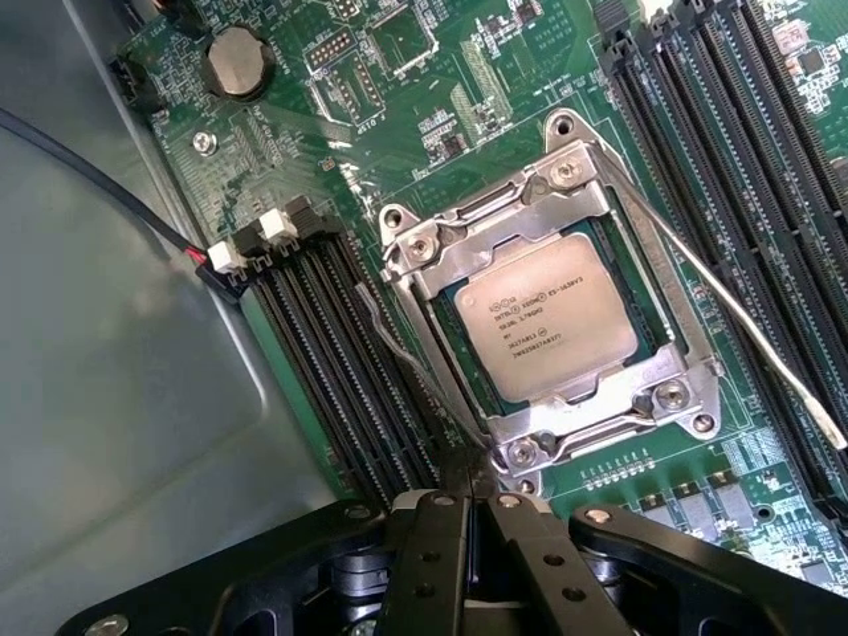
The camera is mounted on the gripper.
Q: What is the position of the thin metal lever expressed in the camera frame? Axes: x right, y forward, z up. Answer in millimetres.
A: [-11, 166, -5]
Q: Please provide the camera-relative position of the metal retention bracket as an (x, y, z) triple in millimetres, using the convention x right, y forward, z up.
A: [4, 154, 21]
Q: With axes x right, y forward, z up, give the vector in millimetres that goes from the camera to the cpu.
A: [40, 147, 2]
